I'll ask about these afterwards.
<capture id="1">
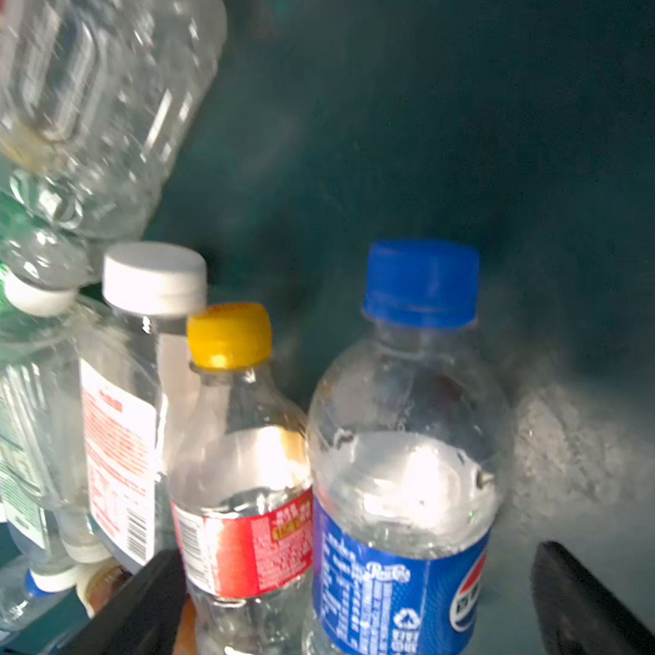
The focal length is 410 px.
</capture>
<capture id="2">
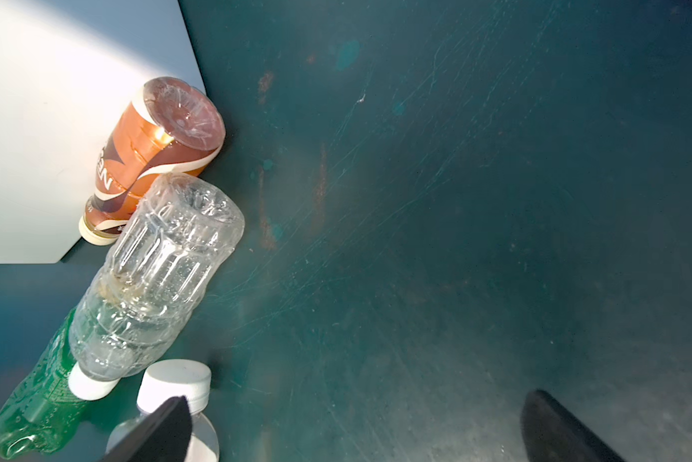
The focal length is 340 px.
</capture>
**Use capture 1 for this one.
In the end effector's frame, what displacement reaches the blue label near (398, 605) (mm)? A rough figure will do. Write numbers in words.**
Sixteen millimetres to the right, twenty-six millimetres down, eight millimetres forward.

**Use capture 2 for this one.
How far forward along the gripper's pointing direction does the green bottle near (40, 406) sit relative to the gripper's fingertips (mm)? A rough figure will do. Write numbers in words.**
One hundred eight millimetres.

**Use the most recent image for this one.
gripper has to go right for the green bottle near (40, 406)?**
No.

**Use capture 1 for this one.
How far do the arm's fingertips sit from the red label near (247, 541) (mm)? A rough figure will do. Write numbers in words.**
Sixty-one millimetres.

